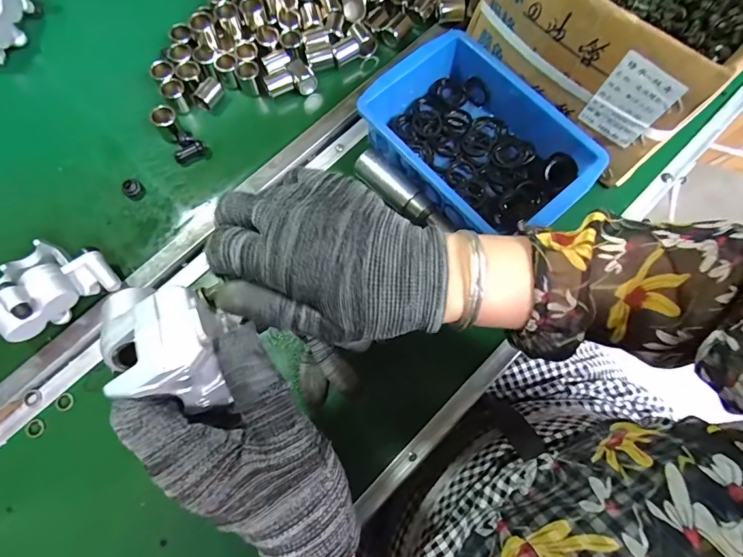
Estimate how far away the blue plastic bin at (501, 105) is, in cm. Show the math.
Edges: (398, 62), (558, 219)
Actual span ≈ 22.0 cm
Span in pixels = sqrt((558 - 398)^2 + (219 - 62)^2) = 224 px
Focal length ≈ 420 px
Depth = focal length * actual span / span in pixels = 420 * 22.0 / 224 = 41.2 cm
